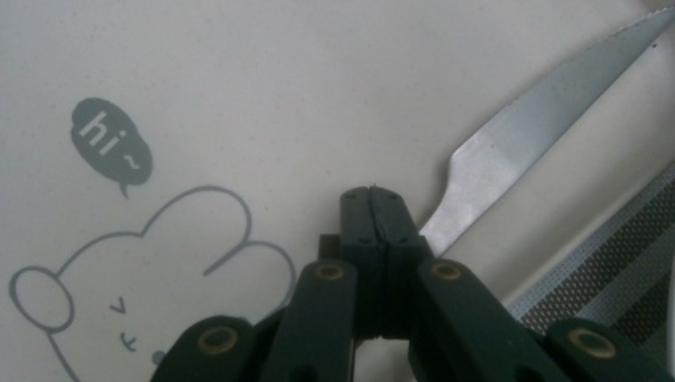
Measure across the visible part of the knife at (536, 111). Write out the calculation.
True span ≈ 1.9 cm
Edge pixels: (521, 96), (561, 136)
Span in pixels = √((561 − 521)² + (136 − 96)²) = 57 px
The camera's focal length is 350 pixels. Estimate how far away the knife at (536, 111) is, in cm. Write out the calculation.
Distance = focal length × true span ÷ span in pixels = 350 × 1.9 ÷ 57 = 11.7 cm
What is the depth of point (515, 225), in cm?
11.6
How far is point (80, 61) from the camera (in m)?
0.112
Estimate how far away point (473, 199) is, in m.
0.115
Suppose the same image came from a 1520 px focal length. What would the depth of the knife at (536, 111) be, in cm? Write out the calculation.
Distance = focal length × true span ÷ span in pixels = 1520 × 1.9 ÷ 57 = 50.7 cm
